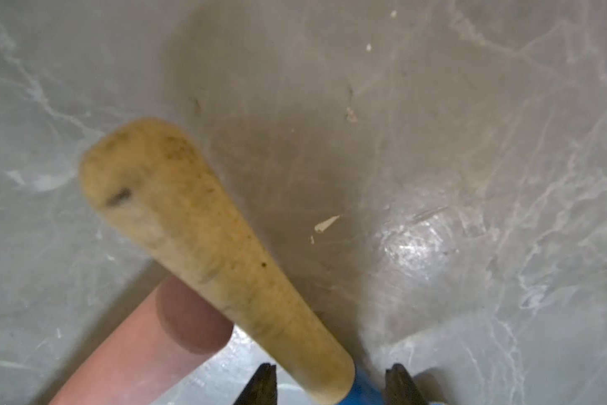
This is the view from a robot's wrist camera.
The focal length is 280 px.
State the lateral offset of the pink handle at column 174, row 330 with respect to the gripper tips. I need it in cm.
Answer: left 4.1cm
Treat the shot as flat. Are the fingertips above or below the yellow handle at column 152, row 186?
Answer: below
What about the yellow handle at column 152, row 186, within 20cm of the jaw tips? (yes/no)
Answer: yes
